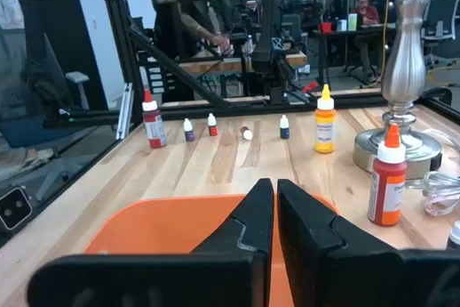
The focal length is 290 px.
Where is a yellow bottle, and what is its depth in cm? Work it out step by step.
Pixel: (325, 105)
Edge pixels: (325, 84), (325, 152)
Apparent span = 152 - 84 = 68 px
Actual span ≈ 11.8 cm
Distance from the camera = focal length · actual span / apparent span = 290 · 11.8 / 68 = 50.3 cm
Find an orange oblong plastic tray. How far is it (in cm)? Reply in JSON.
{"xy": [161, 226], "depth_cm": 28.2}
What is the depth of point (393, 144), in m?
0.304
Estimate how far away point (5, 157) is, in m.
2.576
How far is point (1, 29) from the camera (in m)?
1.924
